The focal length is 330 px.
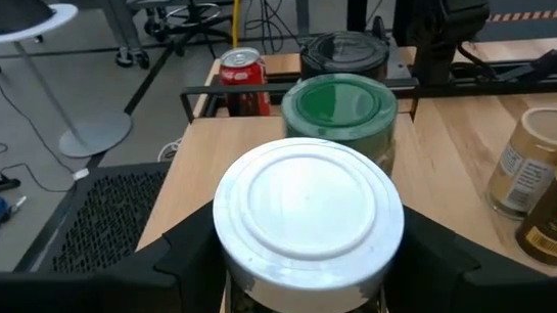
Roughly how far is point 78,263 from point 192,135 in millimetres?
460

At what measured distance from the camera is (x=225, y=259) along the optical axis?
0.080 m

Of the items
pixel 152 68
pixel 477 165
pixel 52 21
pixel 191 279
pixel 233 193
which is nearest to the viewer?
pixel 191 279

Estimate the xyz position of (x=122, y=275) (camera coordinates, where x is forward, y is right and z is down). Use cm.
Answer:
(5.8, -2.7, 2.1)

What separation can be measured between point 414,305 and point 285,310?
0.029 m

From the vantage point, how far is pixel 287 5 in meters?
2.699

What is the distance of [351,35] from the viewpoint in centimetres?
17.3

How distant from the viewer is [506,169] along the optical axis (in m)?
0.347

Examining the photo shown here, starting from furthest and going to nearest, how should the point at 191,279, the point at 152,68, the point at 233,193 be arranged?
the point at 152,68
the point at 233,193
the point at 191,279

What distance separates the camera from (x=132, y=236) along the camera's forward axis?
62.2cm

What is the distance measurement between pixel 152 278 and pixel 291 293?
0.029 meters

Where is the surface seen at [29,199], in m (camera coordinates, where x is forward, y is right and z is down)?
(1.528, -1.180, 0.205)

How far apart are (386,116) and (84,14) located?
3.954 meters

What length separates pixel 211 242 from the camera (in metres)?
0.075

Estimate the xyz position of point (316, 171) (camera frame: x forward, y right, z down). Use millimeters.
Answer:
(88, 10, 4)

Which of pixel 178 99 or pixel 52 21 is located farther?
pixel 178 99

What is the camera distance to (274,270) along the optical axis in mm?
71

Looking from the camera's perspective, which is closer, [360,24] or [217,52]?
[360,24]

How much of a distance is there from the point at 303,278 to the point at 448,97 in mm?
555

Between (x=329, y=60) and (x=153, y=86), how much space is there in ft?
7.398

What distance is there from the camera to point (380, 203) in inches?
3.24

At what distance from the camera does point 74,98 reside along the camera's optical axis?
2173 mm

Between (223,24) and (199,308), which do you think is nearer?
(199,308)
